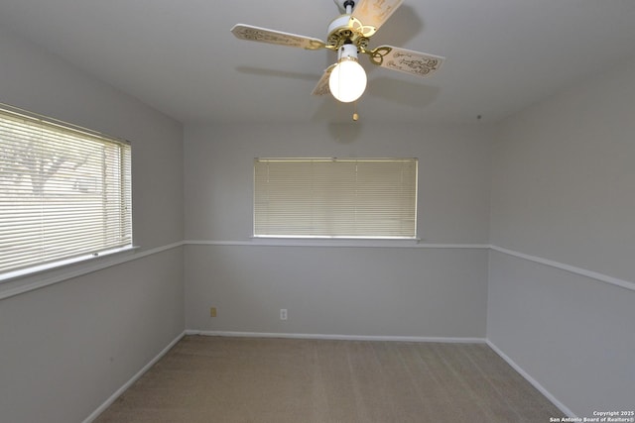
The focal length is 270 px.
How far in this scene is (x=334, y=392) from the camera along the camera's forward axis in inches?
86.9

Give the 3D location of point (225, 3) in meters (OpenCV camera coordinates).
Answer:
(-0.41, -0.93, 1.20)

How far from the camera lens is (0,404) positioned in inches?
54.4

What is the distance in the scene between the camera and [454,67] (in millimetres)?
1756

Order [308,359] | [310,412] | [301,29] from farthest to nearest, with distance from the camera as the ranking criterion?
[308,359] → [310,412] → [301,29]

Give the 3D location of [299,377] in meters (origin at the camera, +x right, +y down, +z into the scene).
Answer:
(-0.16, 1.47, 2.37)

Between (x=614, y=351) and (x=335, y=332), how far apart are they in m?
2.20

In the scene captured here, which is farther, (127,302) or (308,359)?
(308,359)

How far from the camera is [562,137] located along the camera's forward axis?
2078 mm

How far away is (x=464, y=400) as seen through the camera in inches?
84.2

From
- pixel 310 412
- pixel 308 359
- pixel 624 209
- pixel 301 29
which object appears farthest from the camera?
pixel 308 359

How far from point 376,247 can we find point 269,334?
1569 mm

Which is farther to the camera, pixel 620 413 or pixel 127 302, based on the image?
pixel 127 302

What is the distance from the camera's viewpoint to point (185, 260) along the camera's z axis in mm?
3088

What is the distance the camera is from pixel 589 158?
1.85 m

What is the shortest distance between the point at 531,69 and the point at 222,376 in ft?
10.9

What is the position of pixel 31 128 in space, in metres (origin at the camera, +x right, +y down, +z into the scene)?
(-1.61, -0.47, 1.52)

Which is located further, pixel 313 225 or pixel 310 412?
pixel 313 225

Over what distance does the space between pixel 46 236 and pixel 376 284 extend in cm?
276

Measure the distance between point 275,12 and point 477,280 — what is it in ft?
10.2

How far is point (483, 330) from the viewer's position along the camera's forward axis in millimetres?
2992

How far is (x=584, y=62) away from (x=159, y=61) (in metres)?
2.65

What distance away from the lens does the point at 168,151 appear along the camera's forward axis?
2770 mm
